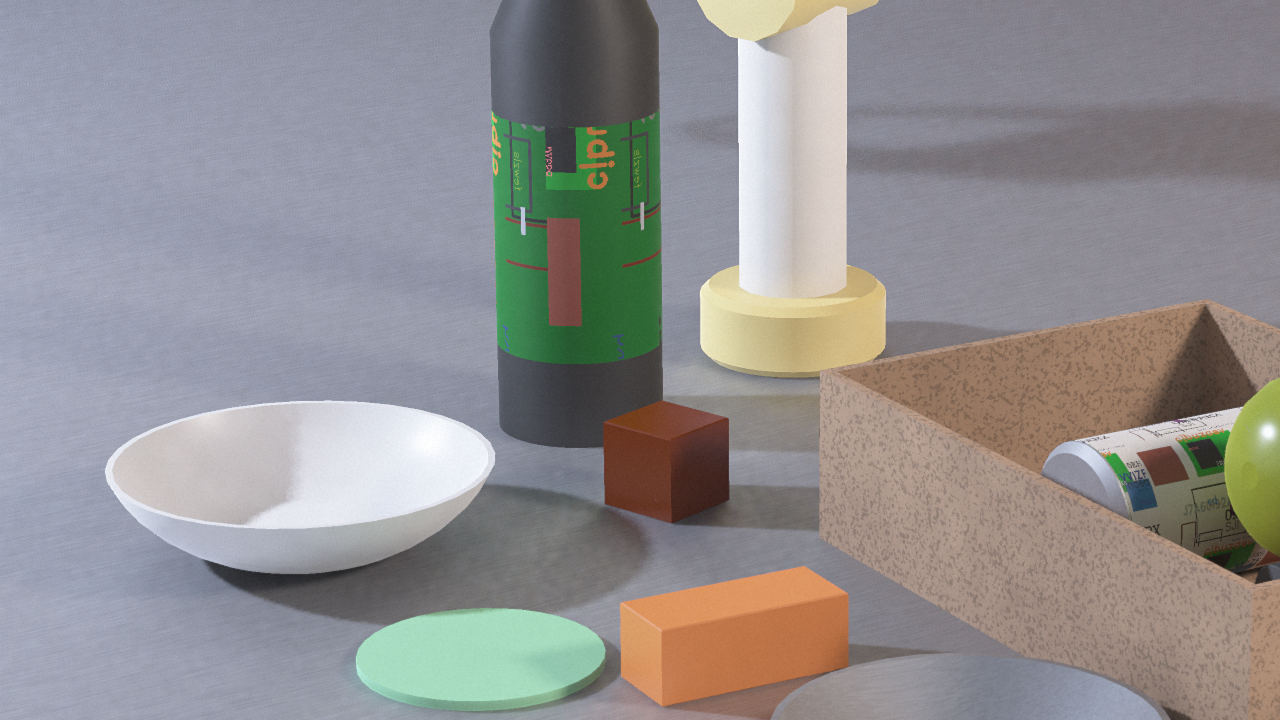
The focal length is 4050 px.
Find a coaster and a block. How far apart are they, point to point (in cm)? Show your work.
Coaster: at (480, 659), depth ≈ 158.6 cm
Block: at (666, 461), depth ≈ 173.4 cm
Gap in the image plane ≈ 10.4 cm
Depth gap = 173.4 - 158.6 = 14.8 cm
Total distance = √(gap in the image plane² + depth gap²) = √(10.4² + 14.8²) = 18.1 cm
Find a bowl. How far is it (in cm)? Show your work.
Pixel: (301, 482)
Edges: (111, 487), (481, 487)
Size in pixels = 481 - 111 = 370 px
Physical size ≈ 15.7 cm
Depth = focal length × physical size / size in pixels = 4050 × 15.7 / 370 = 171.9 cm
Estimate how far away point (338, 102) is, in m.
2.461
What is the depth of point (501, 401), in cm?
186.1
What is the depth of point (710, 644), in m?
1.550
